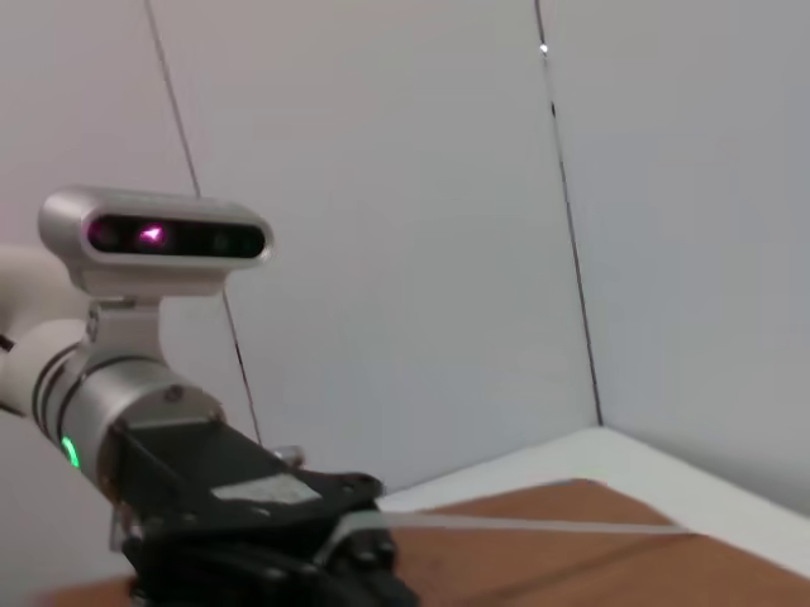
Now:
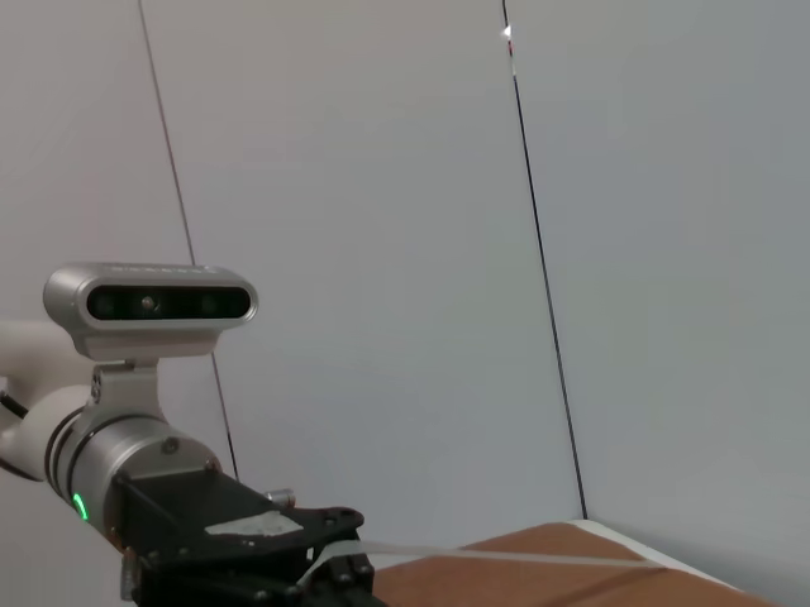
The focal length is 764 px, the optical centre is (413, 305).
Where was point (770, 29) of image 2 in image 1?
out of view
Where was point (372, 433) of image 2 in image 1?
[386, 346]
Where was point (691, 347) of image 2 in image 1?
[715, 248]
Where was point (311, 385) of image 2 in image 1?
[322, 299]
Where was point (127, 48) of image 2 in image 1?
out of view
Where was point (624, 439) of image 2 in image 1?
[643, 346]
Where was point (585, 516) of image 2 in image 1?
[600, 422]
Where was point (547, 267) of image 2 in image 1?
[563, 170]
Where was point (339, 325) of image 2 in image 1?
[348, 238]
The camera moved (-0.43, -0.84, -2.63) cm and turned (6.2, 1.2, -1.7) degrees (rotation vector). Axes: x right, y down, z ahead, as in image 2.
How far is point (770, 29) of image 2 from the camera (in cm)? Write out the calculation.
Same point in image 1: out of view, so can't triangulate
Depth by eye ~ 64.4 cm
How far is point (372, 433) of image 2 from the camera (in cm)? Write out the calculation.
Same point in image 1: (386, 346)
Lens distortion: small
Without the rotation = (386, 346) rotated by (-6.2, -1.2, 1.7) degrees = (367, 429)
Parallax in x = 367 - 372 = -5 px, too small to triangulate
Depth by eye ~ 87.4 cm
